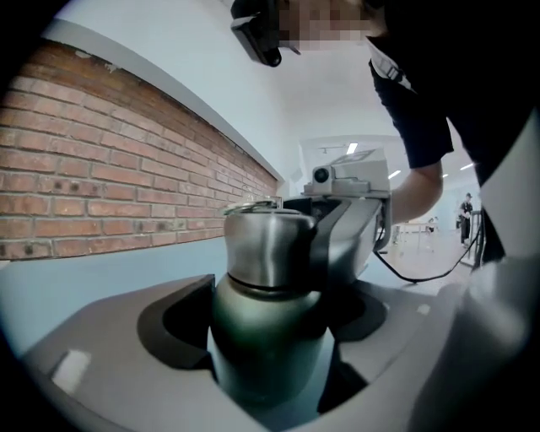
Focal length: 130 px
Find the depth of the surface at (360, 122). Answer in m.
1.371 metres
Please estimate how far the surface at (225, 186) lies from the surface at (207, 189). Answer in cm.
15.8 centimetres
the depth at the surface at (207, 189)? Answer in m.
0.666 metres
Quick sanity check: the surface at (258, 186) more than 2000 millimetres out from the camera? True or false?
False
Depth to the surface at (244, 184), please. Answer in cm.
101.1 centimetres
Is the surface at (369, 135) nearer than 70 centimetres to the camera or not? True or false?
False
